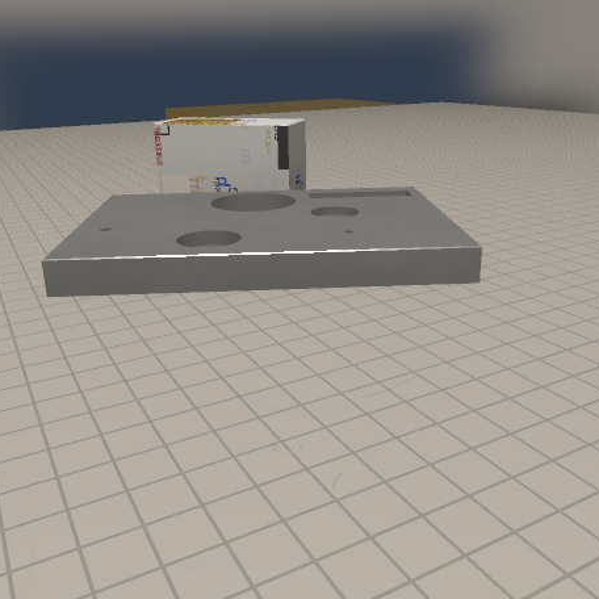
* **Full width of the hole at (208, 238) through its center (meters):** 0.029 m
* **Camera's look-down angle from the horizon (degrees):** 21 degrees
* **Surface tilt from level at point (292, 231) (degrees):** 0 degrees
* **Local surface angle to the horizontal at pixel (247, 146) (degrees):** 90 degrees
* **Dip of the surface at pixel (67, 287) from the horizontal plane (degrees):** 90 degrees
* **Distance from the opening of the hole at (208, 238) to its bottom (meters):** 0.007 m
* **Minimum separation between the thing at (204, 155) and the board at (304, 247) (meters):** 0.020 m
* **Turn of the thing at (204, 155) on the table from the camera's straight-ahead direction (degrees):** 72 degrees
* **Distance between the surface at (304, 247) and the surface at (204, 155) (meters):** 0.170 m
